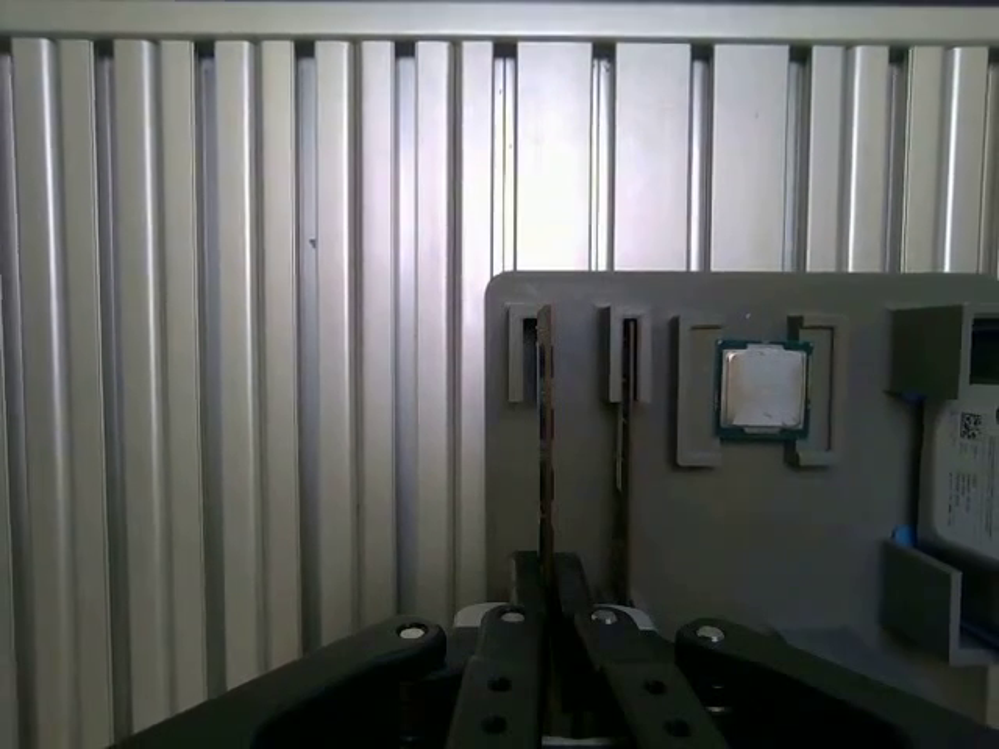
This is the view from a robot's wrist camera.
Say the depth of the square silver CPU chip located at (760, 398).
23.0 cm
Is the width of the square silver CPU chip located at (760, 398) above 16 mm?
yes
